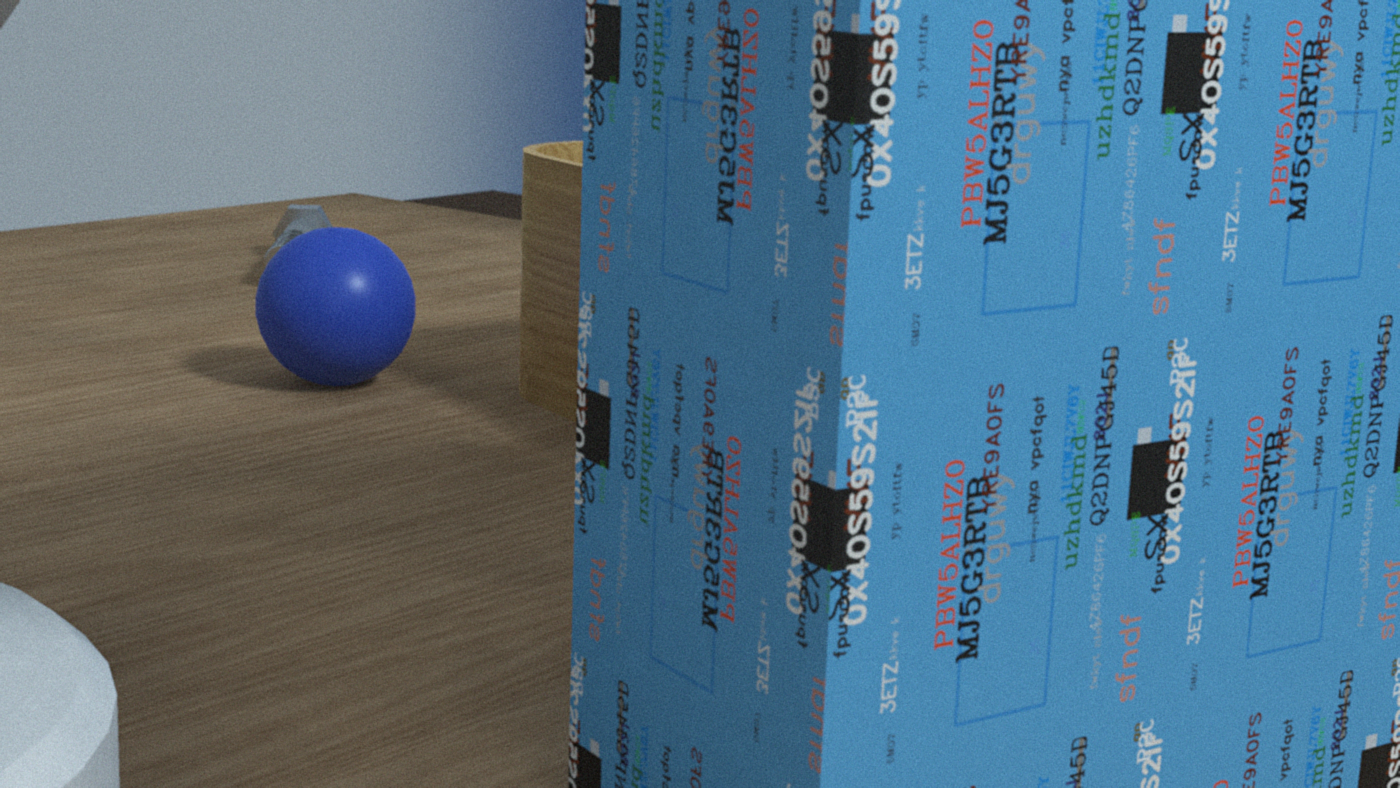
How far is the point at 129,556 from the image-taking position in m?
0.425

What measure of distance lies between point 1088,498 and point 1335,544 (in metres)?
0.051

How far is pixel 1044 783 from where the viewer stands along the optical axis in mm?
282

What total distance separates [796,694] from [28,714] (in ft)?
0.303

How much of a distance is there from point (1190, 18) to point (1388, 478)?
8.2 cm

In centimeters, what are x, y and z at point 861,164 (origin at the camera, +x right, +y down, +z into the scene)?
(1.9, -2.6, 24.3)

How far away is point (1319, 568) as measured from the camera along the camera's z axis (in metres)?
0.304

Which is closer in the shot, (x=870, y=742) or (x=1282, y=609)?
(x=870, y=742)

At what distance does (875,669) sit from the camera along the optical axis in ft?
0.856

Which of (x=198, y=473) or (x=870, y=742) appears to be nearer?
(x=870, y=742)

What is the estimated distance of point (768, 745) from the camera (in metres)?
0.269

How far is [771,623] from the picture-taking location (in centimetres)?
26.5

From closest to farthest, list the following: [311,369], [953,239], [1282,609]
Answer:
[953,239] < [1282,609] < [311,369]

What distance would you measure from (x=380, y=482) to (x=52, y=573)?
9.0cm

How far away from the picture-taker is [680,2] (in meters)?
0.269

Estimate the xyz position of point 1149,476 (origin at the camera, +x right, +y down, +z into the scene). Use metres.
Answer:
(0.060, 0.011, 0.281)

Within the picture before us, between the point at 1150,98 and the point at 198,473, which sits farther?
the point at 198,473

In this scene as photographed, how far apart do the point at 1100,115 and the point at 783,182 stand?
1.63 inches

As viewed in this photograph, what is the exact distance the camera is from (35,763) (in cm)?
24.1

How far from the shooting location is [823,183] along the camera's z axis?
0.812 ft

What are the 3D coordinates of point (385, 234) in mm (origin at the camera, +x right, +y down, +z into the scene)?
(-123, -63, 832)

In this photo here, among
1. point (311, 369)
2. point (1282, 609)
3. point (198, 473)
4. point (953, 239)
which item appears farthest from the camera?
point (311, 369)

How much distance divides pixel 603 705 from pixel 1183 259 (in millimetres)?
102
